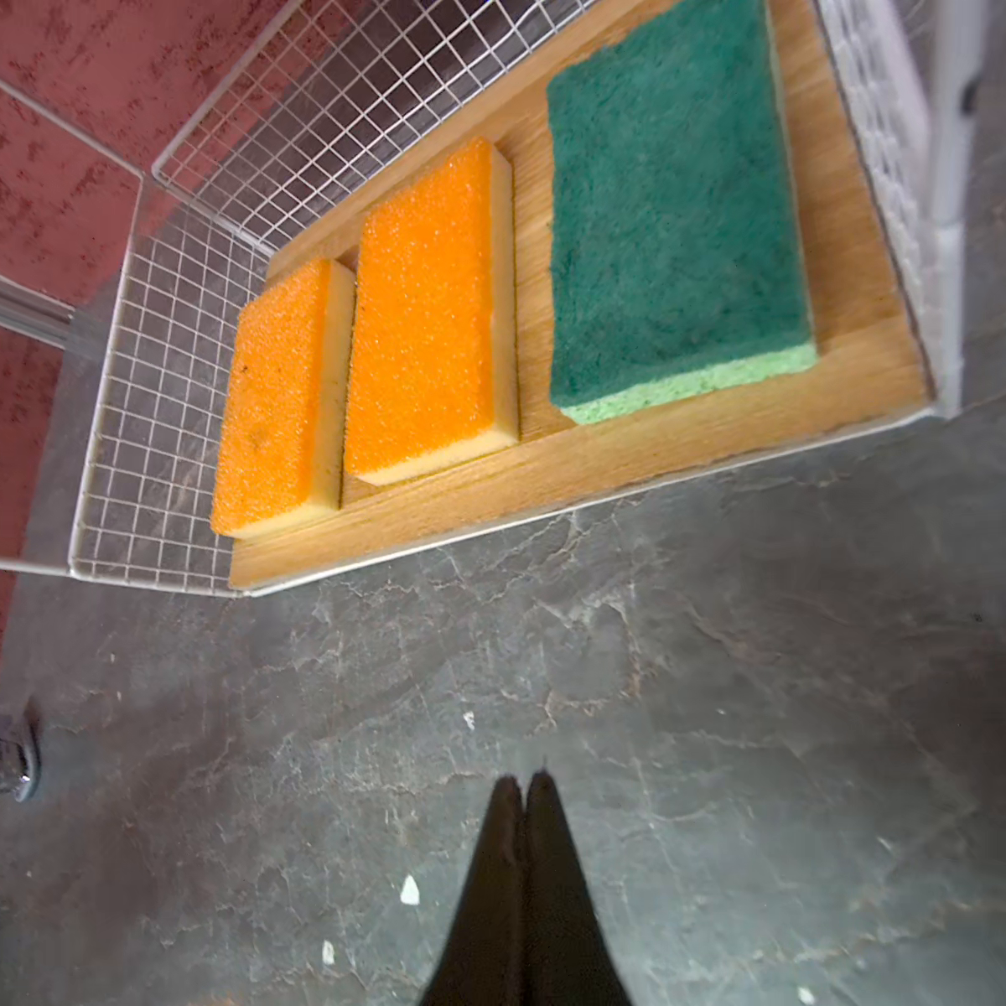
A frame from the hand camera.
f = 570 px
[request] Compute the real length of the orange sponge @ 433,407.
[reply] Approximately 119 millimetres
